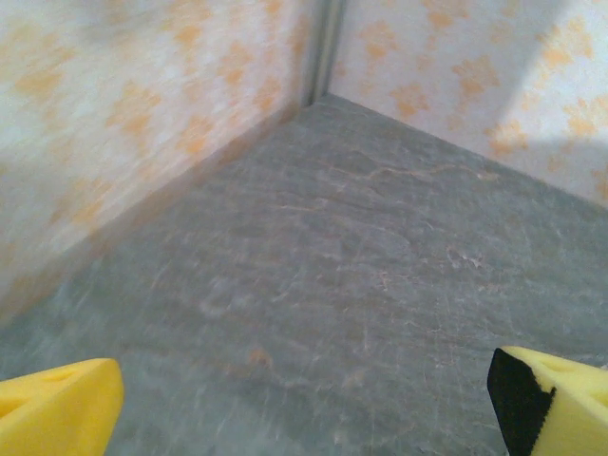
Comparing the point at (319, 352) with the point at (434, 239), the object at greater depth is the point at (434, 239).
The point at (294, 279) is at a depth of 13.5in.
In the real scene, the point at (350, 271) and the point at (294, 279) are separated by 2.2in, point to point.
